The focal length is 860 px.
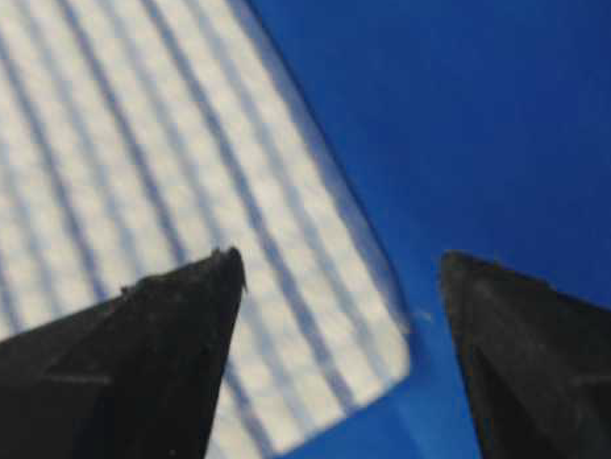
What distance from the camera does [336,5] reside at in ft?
0.973

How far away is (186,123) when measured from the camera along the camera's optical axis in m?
0.282

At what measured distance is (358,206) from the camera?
0.274 meters

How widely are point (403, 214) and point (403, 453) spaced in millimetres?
74

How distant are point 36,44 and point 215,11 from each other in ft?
0.201

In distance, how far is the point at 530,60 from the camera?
288mm

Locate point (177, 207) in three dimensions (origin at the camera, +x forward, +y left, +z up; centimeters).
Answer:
(27.2, 4.0, 0.7)

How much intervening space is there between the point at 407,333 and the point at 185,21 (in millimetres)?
130

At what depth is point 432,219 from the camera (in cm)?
27.0

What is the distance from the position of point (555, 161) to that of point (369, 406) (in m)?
0.100

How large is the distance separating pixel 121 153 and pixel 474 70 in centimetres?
12.0

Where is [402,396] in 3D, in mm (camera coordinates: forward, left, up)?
(253, -29, -49)

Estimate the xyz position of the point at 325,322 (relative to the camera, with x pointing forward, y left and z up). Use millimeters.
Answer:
(260, -6, -28)

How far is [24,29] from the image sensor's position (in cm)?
29.6

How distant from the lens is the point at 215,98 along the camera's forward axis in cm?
28.5

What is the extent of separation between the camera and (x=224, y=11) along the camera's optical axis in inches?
11.65

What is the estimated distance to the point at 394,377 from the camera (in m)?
0.254

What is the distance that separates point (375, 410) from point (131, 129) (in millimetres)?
119
